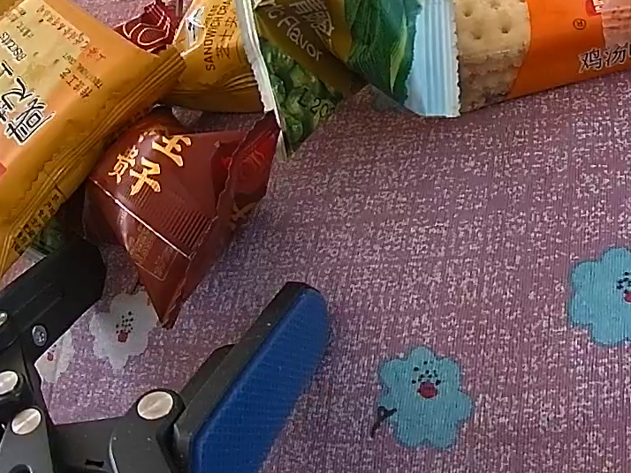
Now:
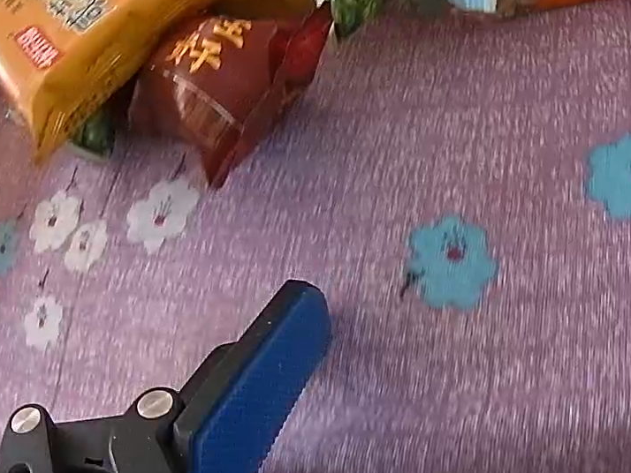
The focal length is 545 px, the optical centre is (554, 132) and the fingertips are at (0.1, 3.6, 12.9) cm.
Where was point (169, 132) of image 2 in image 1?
[121, 249]
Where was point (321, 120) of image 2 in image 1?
[279, 232]
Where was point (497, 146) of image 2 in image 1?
[468, 264]
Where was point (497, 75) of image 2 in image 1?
[468, 179]
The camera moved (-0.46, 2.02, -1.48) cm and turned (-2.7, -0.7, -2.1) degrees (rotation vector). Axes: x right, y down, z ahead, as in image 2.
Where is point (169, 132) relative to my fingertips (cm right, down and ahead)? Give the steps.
In image 1: (121, 249)
Lens distortion: too large to triangulate
Depth ≈ 11.9 cm
Right of the camera ≈ -10.3 cm
Down from the camera ≈ 0.0 cm
Offset = (right, down, depth) - fingertips = (-10.3, 0.0, 11.9) - (0.1, 3.6, 12.9) = (-10.4, -3.6, -1.0) cm
Between the fingers? no
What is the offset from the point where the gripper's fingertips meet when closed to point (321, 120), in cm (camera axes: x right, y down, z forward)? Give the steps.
In image 1: (279, 232)
Lens distortion: too large to triangulate
Depth ≈ 14.1 cm
Right of the camera ≈ -6.5 cm
Down from the camera ≈ -0.3 cm
Offset = (right, down, depth) - fingertips = (-6.5, -0.3, 14.1) - (0.1, 3.6, 12.9) = (-6.6, -3.9, 1.2) cm
Between the fingers? no
